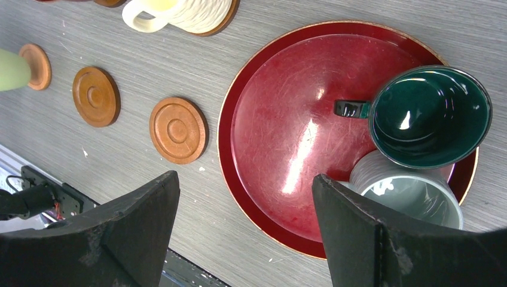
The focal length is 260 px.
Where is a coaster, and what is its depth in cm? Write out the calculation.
Position in the image: (95, 94)
Endpoints: (86, 67), (106, 125)
Apparent size = √((106 - 86)² + (125 - 67)²) = 61 px
True size ≈ 10.7 cm
Depth = focal length × true size / apparent size = 260 × 10.7 / 61 = 45.6 cm
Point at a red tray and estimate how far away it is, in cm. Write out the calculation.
Position in the image: (286, 142)
Endpoints: (248, 217), (370, 23)
Apparent size = √((370 - 248)² + (217 - 23)²) = 229 px
True size ≈ 29.3 cm
Depth = focal length × true size / apparent size = 260 × 29.3 / 229 = 33.3 cm
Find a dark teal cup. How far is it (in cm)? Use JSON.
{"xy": [428, 113], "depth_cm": 28.2}
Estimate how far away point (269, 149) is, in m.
0.372
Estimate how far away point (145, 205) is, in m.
0.102
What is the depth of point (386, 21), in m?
0.285
